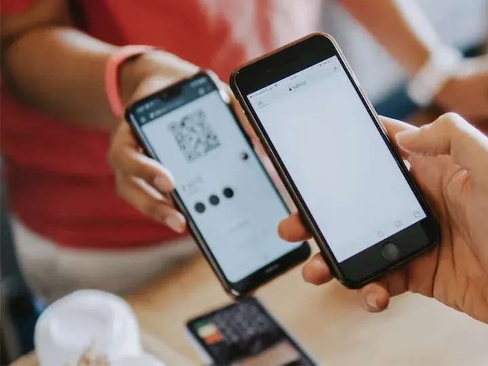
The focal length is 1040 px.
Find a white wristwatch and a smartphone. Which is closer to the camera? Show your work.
White wristwatch: pixel (434, 74), depth: about 76.8 cm
Smartphone: pixel (336, 159), depth: about 54.6 cm
Comparison: 54.6 < 76.8
Answer: smartphone
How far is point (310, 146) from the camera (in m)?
0.54
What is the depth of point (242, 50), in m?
0.66
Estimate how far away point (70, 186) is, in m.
0.67
